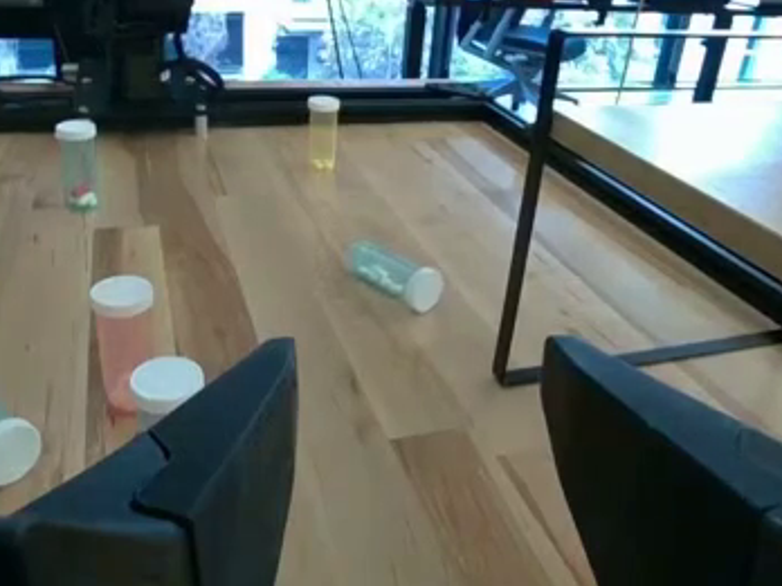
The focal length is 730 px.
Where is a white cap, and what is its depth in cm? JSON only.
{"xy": [120, 295], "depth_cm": 31.4}
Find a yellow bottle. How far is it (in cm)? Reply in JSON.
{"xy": [320, 104], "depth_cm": 63.1}
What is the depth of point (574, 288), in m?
0.48
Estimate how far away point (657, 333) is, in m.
0.43
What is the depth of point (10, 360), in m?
0.36
